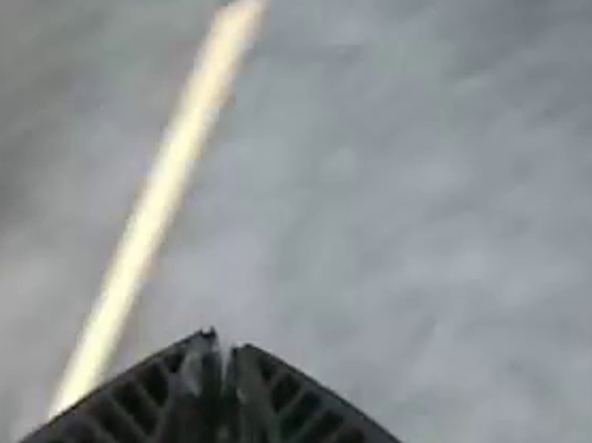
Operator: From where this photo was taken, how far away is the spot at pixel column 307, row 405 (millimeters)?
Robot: About 116 mm.
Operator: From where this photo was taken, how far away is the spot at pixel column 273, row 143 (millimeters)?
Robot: About 226 mm.
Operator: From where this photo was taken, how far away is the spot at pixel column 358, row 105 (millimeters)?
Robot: About 224 mm.
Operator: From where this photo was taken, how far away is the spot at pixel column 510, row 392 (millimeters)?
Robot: About 228 mm.
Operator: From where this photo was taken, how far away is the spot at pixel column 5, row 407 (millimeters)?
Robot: About 236 mm.
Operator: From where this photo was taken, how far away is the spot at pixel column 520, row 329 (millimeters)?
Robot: About 226 mm.
